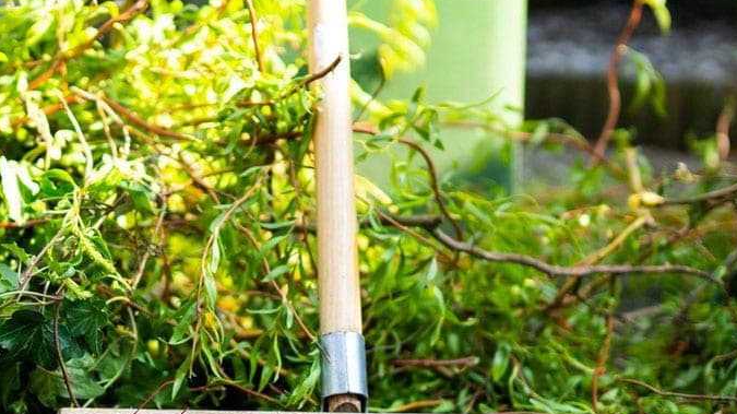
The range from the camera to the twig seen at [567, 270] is 156.9cm.
